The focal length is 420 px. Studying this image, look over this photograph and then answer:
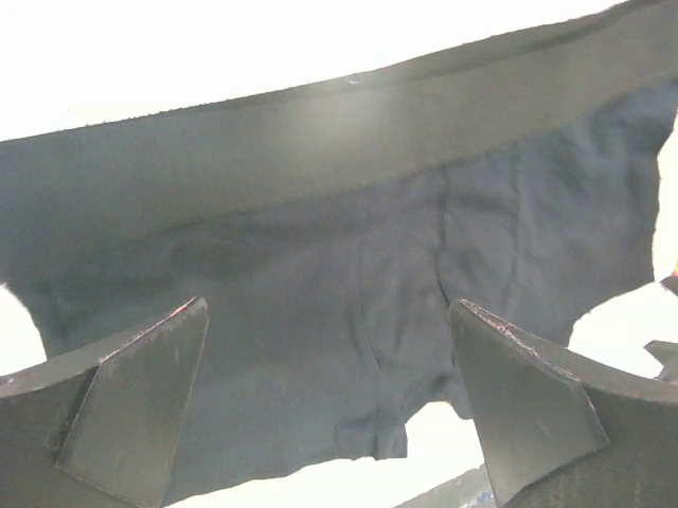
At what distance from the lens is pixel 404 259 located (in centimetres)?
21.2

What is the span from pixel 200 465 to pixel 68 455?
171 mm

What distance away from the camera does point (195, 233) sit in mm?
163

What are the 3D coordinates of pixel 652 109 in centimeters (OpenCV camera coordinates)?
(18.3, -8.5, 23.4)

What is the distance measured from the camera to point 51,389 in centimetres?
6.9

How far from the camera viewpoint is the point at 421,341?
0.248 metres

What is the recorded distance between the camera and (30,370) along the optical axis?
0.268 ft

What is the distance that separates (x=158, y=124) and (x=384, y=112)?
87 mm

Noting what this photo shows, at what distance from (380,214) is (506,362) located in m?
0.104

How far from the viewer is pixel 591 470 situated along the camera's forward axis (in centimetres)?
7.0

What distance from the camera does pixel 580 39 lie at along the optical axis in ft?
0.629

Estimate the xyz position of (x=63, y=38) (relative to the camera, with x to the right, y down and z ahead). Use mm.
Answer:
(-78, -64, 120)

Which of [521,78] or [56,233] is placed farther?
[521,78]

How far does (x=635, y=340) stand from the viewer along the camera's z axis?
36.6 cm

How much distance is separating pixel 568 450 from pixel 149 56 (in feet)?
0.499

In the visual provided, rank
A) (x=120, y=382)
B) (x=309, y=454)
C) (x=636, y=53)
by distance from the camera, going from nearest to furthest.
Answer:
(x=120, y=382), (x=636, y=53), (x=309, y=454)

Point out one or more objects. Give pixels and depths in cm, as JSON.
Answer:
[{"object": "underwear", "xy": [318, 265], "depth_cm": 19.3}]

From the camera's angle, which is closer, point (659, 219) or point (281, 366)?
point (281, 366)
